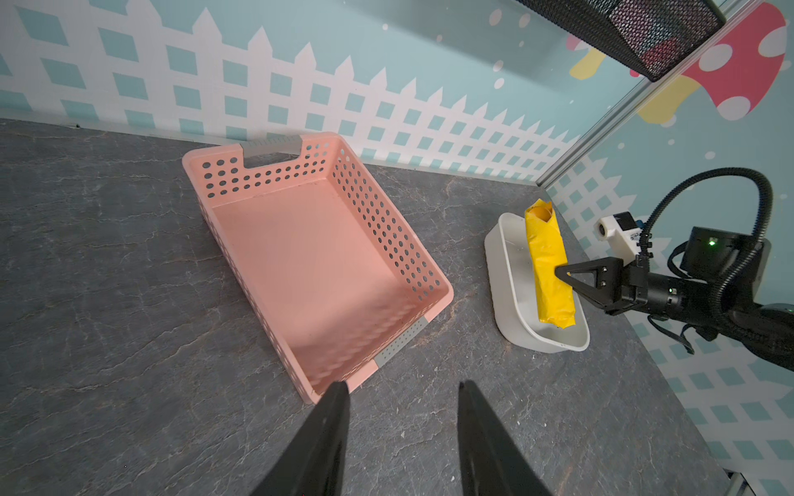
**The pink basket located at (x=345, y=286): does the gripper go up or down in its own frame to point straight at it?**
down

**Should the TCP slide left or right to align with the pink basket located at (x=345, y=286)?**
left

